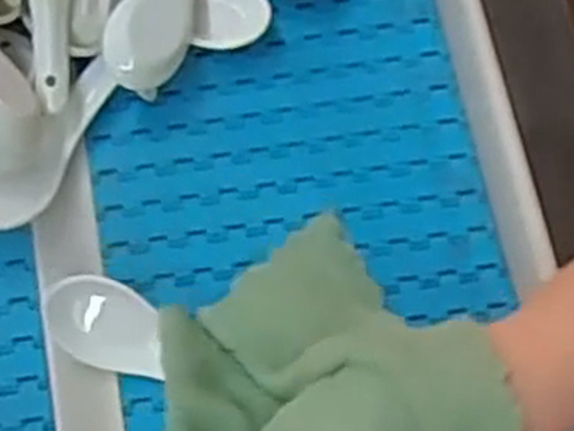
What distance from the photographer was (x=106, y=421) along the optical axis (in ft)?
1.529

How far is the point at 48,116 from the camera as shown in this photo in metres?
0.500

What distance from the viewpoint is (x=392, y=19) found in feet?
1.840

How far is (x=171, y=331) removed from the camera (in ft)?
1.515

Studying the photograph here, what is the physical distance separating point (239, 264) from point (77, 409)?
10.3 cm

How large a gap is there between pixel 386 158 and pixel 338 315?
0.090 meters

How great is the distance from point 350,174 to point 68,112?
14.1cm

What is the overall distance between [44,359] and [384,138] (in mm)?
199

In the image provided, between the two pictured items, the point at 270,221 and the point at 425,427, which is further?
the point at 270,221

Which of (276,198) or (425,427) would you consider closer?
(425,427)

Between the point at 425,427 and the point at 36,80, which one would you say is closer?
the point at 425,427

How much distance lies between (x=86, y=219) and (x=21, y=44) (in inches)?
3.79

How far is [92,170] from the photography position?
0.513 m

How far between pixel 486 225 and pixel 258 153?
0.377ft

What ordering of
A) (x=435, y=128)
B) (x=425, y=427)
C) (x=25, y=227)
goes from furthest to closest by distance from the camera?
(x=435, y=128), (x=25, y=227), (x=425, y=427)

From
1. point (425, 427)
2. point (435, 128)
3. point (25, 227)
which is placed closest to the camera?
point (425, 427)

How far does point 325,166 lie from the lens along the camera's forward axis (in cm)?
52.8

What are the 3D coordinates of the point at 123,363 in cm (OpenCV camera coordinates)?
(-7.4, 6.7, 47.2)

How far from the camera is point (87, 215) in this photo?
19.84 inches

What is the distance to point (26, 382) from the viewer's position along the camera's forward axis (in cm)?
47.4

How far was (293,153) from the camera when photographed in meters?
0.529

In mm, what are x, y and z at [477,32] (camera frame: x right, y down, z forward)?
(89, -86, 519)

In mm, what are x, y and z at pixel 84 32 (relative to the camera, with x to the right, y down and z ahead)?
(-99, -90, 515)
